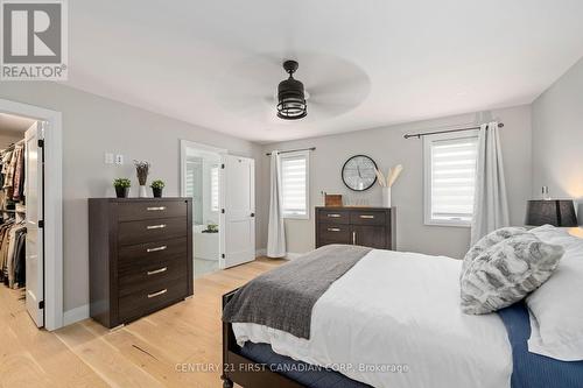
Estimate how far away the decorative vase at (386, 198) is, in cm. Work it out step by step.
Edges: (386, 186), (386, 207)
Physical size ≈ 31.0 cm
Size in pixels = 207 - 186 = 21 px
Focal length ≈ 250 px
Depth = focal length * physical size / size in pixels = 250 * 31.0 / 21 = 369.0 cm
